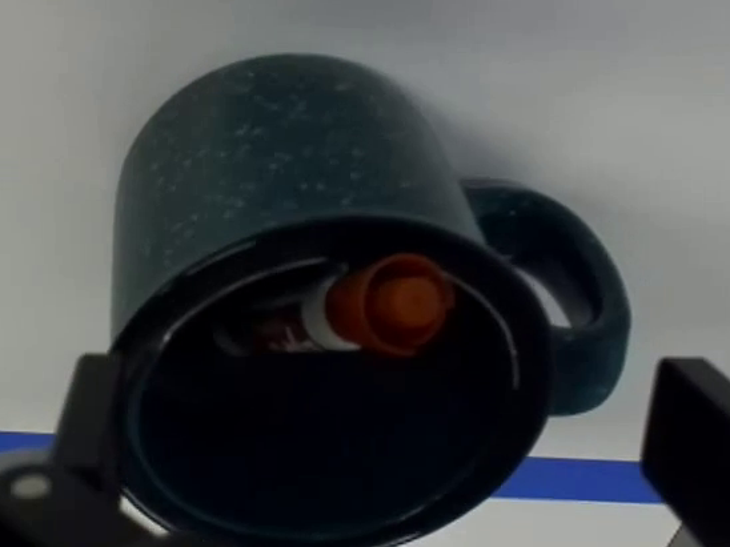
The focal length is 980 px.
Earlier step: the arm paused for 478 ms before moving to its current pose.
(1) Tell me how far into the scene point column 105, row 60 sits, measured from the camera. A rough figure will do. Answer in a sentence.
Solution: The range from the camera to point column 105, row 60 is 254 mm.
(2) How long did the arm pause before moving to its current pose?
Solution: The arm paused for 478 ms.
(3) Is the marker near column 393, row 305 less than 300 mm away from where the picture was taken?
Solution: yes
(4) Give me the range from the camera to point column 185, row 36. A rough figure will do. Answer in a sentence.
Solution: In this image, the depth of point column 185, row 36 is roughly 255 mm.
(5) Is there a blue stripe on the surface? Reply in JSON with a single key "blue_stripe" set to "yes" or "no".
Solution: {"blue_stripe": "yes"}
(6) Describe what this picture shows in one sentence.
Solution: A dark speckled mug with a marker inside it sits on a white surface with a blue stripe, seen between the black fingers of a gripper.
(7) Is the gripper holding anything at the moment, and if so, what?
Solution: The gripper's jaws are open and do not appear to be holding anything.
